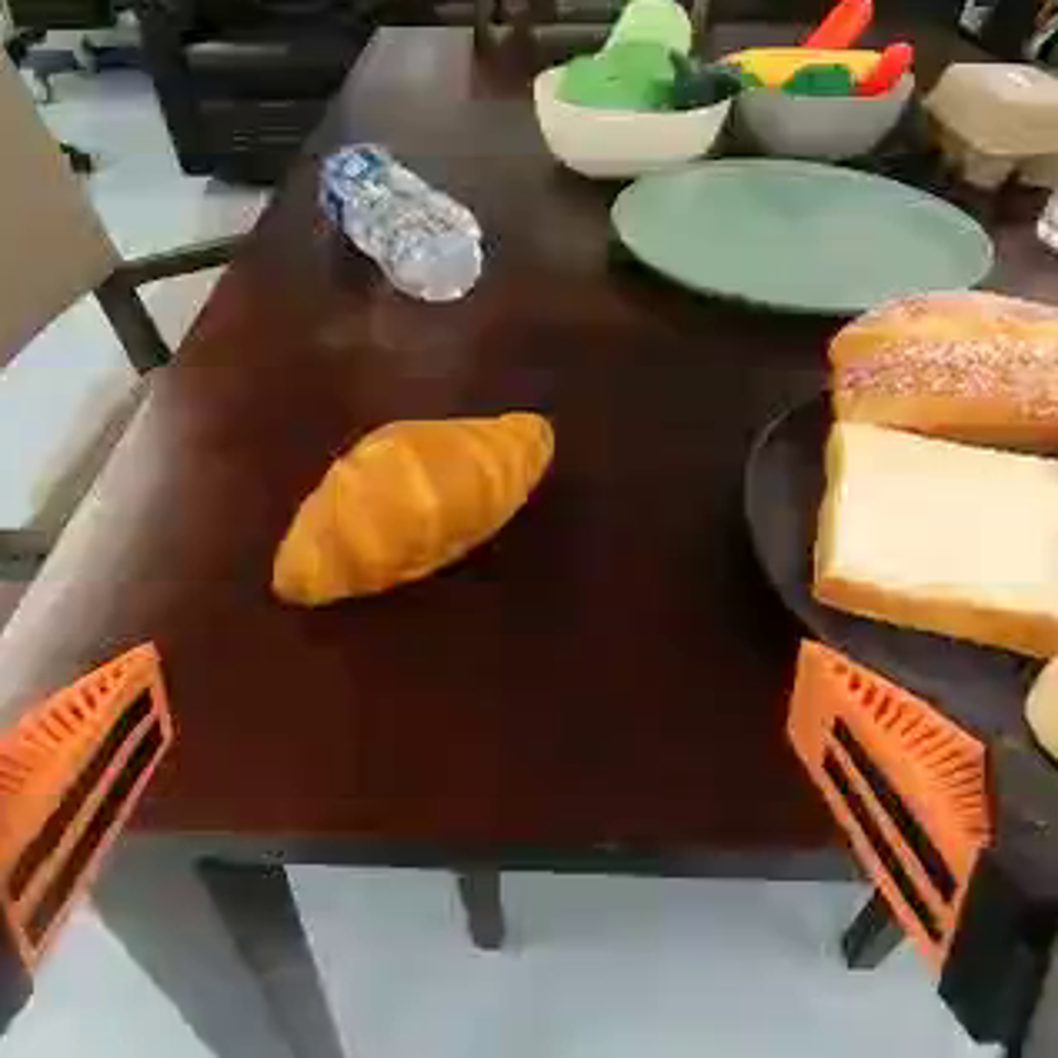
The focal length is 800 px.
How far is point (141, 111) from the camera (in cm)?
331.3
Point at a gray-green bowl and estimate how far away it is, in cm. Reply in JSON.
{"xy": [819, 128], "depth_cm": 65.5}
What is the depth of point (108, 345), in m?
1.846
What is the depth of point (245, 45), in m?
2.337
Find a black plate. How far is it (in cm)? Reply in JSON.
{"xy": [779, 508], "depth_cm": 35.1}
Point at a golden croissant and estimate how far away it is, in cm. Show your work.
Position in the image: (418, 508)
Opposite edges: (385, 424), (434, 573)
Span in pixels = sqrt((434 - 385)^2 + (573 - 424)^2) = 157 px
Real span: about 6.5 cm
Depth = focal length * real span / span in pixels = 800 * 6.5 / 157 = 33.1 cm
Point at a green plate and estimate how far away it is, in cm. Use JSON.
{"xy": [806, 235], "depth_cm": 57.4}
